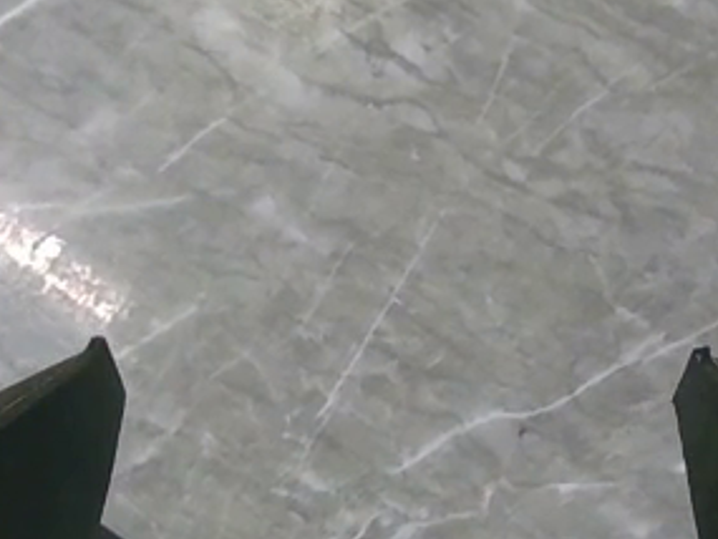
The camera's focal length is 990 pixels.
Prompt: Please verify whether the lens is less than 20 centimeters from pixel x=638, y=71. Return a boolean.
Response: false

Prompt: How distant is pixel x=590, y=76 from pixel x=1, y=494 (cm)?
Response: 28.5

Prompt: Between pixel x=321, y=275 and pixel x=681, y=21, what's the distance (cm)?
Response: 16.0

Prompt: Which is farther out, pixel x=1, y=494 or pixel x=681, y=21?
Response: pixel x=681, y=21

Prompt: Report the depth value at pixel x=321, y=275. Report lengths in cm.
Response: 36.3

Prompt: What's the range from the camera to pixel x=590, y=76 (cm)?
Response: 35.3

Prompt: How far into the scene is pixel x=716, y=154, counting from the camera (cm)?
Response: 35.1

Prompt: Is the camera more than 78 centimeters away from pixel x=69, y=318? Return a boolean.
Response: false

